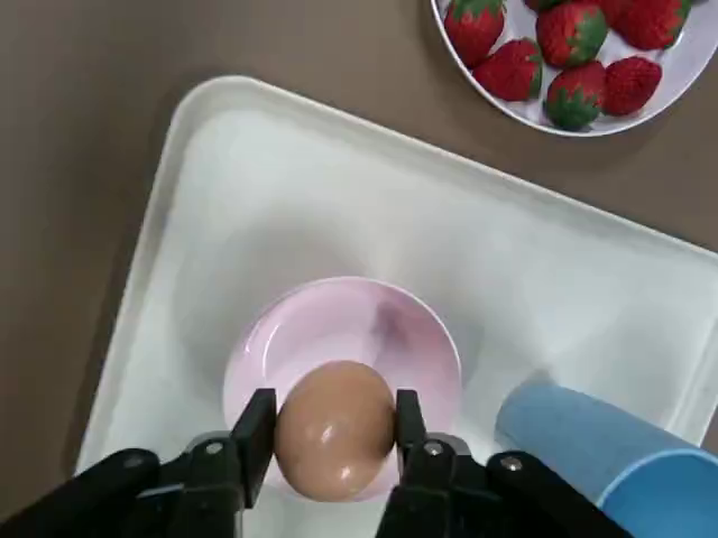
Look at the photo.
How far is it from the cup seen at x=589, y=454 over to the egg seen at x=332, y=411?
5.6in
depth of the bowl seen at x=387, y=325
9.5in
Give me the range from the camera to the cup seen at x=589, y=454.
8.1in
Report the depth value at the egg seen at x=332, y=411.
5.4in
What's the distance from my viewpoint to the point at x=97, y=356?
9.4in
distance camera the point at x=560, y=254
10.7in
Which is the closer of the two, the point at x=403, y=499 or the point at x=479, y=29?
the point at x=403, y=499
At what distance from the camera does the point at x=163, y=52 appear?
8.9in
